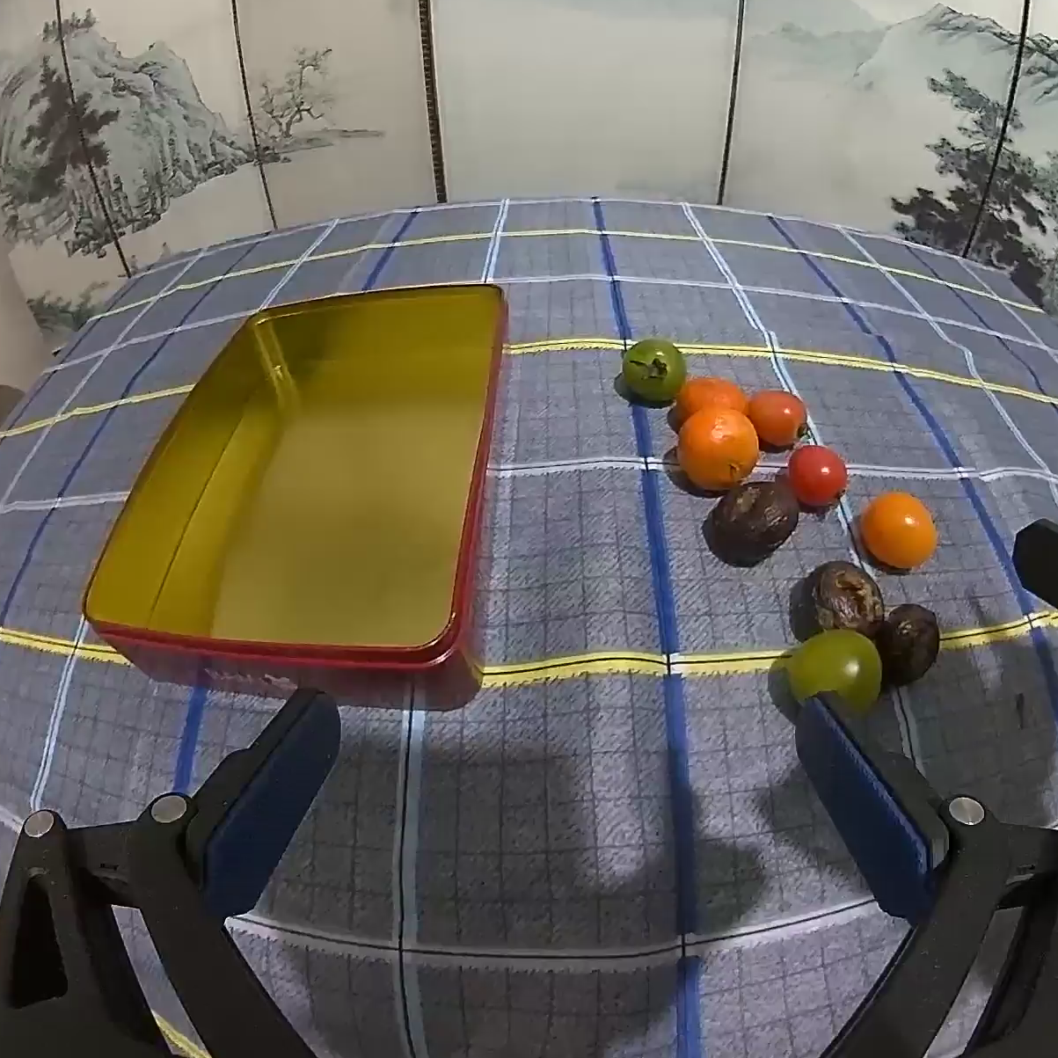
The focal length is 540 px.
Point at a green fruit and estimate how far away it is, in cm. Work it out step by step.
Pixel: (653, 368)
Endpoints: (622, 370), (685, 370)
Size in the image = 685 - 622 = 63 px
Real size ≈ 3.5 cm
Distance = focal length · real size / size in the image = 540 · 3.5 / 63 = 30.0 cm
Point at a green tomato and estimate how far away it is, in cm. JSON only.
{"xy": [839, 662], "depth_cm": 17.2}
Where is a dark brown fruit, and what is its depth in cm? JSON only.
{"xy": [908, 638], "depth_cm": 18.3}
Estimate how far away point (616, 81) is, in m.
0.64
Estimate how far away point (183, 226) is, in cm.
90.8
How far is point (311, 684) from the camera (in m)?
0.18
